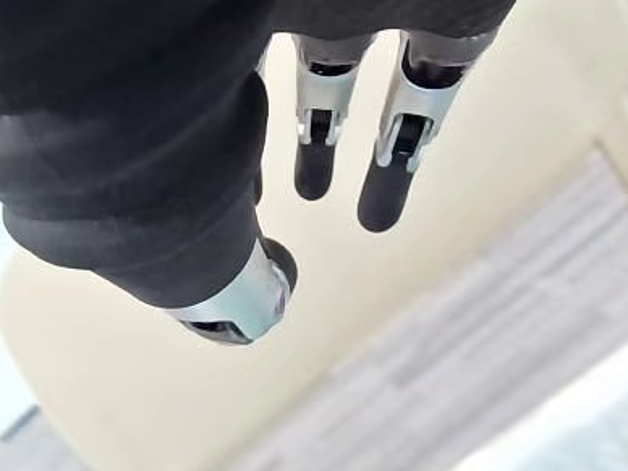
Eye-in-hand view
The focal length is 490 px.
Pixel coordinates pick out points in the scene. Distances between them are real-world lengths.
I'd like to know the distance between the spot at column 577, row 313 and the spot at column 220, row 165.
roughly 105.7 cm

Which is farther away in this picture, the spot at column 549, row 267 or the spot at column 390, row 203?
the spot at column 549, row 267

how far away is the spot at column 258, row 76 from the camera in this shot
roughly 6.3 cm

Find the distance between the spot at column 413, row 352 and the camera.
roughly 116.2 cm

